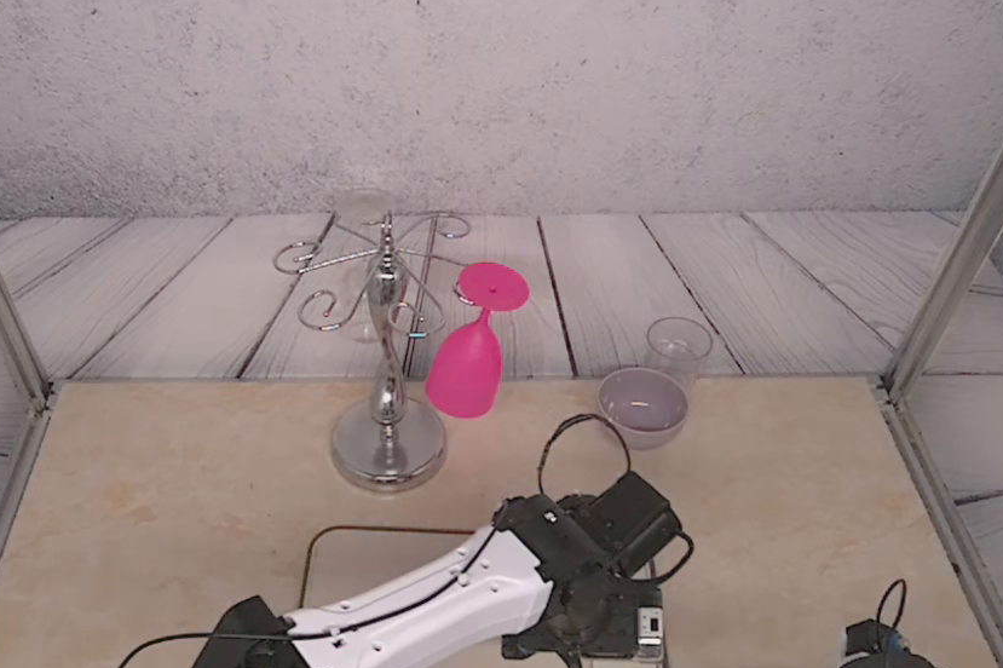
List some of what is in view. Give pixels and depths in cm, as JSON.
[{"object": "silver metal cup rack", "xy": [392, 441], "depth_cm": 115.2}, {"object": "clear plastic cup", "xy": [681, 344], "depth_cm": 121.7}, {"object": "purple translucent bowl", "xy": [640, 407], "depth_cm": 116.7}, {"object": "pink plastic goblet", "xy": [465, 379], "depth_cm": 103.5}]
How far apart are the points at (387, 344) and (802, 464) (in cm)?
55.3
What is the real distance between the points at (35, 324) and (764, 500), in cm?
95.6
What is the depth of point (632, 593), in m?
0.78
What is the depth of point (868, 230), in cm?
109.8
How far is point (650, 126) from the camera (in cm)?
99.4
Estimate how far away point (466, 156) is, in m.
1.03
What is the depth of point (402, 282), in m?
0.96
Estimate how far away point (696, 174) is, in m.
1.04
